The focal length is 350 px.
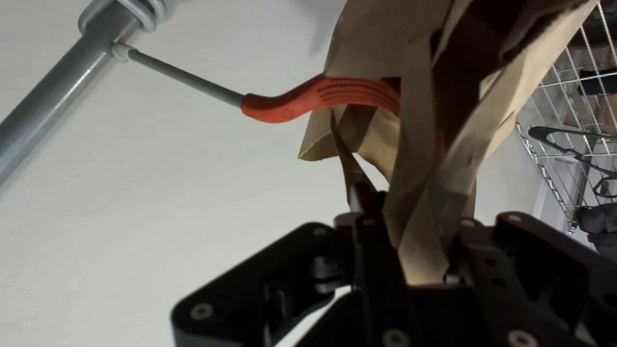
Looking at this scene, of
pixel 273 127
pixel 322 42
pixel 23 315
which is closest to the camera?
pixel 23 315

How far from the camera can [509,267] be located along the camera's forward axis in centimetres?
9.3

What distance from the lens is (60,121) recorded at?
0.41 metres

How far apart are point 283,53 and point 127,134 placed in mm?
290

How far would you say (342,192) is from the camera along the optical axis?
682 mm

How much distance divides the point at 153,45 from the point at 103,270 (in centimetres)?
30.2

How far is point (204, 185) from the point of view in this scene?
52.1cm

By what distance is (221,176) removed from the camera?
0.54 meters

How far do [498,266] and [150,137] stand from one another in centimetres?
47.0

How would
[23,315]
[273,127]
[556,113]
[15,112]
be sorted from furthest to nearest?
1. [556,113]
2. [273,127]
3. [23,315]
4. [15,112]

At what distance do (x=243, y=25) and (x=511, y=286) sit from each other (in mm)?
571

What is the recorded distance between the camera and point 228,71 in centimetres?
55.0

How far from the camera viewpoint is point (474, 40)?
11.7 cm

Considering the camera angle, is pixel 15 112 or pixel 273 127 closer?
pixel 15 112

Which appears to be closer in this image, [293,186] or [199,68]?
[199,68]

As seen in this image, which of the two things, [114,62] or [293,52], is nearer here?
[114,62]

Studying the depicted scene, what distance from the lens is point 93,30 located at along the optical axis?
1.049 feet

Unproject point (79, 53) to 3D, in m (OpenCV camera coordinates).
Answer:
(-0.203, -0.106, 0.311)

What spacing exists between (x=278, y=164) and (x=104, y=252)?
281 mm

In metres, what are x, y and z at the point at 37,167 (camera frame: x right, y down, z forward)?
(-0.311, -0.007, 0.403)

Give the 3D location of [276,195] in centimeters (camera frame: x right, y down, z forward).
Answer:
(-5.7, 3.6, 59.5)

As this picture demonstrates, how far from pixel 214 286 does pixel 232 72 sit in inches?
19.90

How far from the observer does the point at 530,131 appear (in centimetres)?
82.8
